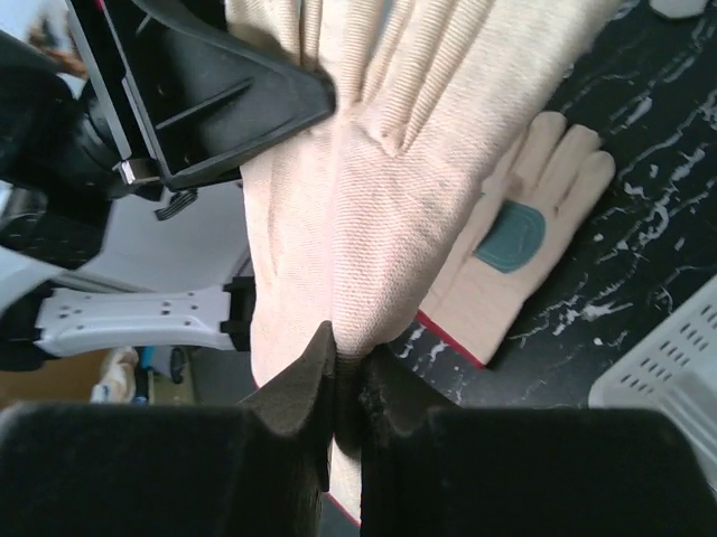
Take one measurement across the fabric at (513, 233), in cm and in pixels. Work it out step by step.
True size ≈ 23.3 cm
Opposite edges: (447, 335), (584, 126)
Size in the image = √((584 - 447)² + (335 - 126)²) = 250 px
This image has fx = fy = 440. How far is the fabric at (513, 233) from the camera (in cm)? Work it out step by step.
Distance = focal length × true size / size in the image = 440 × 23.3 / 250 = 41.0 cm
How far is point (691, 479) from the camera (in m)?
0.031
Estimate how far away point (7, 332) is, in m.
0.428
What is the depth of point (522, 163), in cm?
43.8
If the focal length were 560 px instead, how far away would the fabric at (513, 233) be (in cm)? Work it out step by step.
Distance = focal length × true size / size in the image = 560 × 23.3 / 250 = 52.2 cm
